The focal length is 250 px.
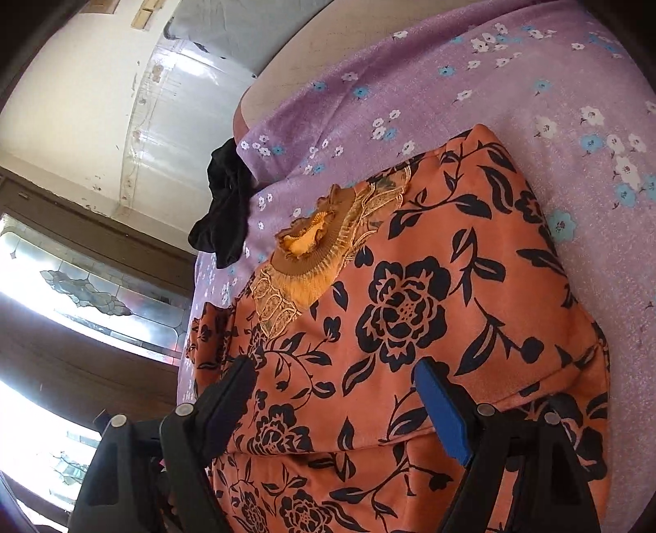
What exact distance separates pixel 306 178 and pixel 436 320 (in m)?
0.336

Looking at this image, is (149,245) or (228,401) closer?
(228,401)

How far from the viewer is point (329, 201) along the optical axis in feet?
0.902

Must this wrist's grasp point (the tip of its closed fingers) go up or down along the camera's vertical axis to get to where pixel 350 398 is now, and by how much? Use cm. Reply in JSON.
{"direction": "down", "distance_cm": 4.0}

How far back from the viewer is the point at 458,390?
0.083m

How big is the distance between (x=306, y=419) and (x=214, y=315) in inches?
11.04

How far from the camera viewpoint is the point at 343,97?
1.125ft

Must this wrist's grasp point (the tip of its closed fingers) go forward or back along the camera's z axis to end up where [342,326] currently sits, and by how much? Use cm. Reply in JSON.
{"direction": "forward", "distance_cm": 7.1}

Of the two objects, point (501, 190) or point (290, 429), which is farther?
point (290, 429)

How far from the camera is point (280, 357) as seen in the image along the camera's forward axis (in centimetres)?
23.5

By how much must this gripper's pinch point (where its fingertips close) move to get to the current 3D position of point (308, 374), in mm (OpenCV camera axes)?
(-22, 36, 76)

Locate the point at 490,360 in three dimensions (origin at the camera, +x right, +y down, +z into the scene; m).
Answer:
(0.077, 0.034, 0.102)

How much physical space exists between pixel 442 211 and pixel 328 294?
0.122 meters

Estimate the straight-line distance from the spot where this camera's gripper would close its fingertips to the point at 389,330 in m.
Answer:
0.049

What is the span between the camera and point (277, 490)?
0.587 feet

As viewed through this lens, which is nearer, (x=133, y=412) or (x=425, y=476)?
(x=425, y=476)

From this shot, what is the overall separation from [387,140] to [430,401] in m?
0.289

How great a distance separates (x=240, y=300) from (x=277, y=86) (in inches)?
16.18

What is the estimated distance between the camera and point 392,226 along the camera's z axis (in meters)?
0.186

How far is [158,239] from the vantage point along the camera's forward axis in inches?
41.84

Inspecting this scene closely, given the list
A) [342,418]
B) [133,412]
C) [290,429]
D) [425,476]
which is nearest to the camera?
[425,476]

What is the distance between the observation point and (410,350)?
0.145 metres

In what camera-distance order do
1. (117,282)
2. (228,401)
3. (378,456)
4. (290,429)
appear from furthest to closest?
(117,282) > (290,429) > (378,456) > (228,401)

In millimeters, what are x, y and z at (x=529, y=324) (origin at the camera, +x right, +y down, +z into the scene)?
(94, 17, 93)

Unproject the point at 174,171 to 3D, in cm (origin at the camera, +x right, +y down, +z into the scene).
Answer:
(-69.2, -51.3, 85.1)

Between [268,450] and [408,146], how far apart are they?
1.082 ft

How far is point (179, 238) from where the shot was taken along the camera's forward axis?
1.150 m
